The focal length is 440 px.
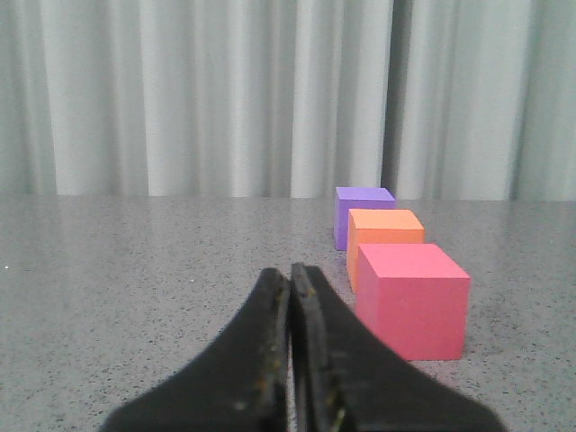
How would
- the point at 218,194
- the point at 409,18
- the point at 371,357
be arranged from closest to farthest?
1. the point at 371,357
2. the point at 409,18
3. the point at 218,194

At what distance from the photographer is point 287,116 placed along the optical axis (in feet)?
2.337

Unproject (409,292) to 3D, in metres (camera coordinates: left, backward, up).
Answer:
(-0.077, -0.285, -0.062)

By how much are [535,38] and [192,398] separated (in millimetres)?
798

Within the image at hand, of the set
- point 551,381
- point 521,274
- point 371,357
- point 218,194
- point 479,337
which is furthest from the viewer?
point 218,194

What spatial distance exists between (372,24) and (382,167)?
0.735 feet

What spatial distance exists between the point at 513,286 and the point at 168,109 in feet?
1.758

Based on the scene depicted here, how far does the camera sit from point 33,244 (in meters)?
0.498

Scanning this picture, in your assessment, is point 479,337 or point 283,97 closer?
point 479,337

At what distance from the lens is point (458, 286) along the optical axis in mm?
284

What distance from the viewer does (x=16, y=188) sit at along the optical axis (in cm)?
73.5

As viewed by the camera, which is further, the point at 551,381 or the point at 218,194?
the point at 218,194

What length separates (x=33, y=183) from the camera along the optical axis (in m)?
0.746

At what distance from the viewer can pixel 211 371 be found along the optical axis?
0.227ft

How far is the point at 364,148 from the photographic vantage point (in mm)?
711

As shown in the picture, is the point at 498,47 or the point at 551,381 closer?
the point at 551,381

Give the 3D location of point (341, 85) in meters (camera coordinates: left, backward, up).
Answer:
(-0.084, -0.706, 0.177)

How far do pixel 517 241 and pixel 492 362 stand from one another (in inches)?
10.83

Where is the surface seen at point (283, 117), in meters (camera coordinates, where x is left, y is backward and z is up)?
(0.009, -0.716, 0.128)

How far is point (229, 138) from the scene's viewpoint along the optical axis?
2.329 ft

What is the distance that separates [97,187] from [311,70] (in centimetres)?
39.5

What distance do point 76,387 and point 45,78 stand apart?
55.3cm

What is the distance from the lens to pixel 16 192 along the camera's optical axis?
0.735 metres
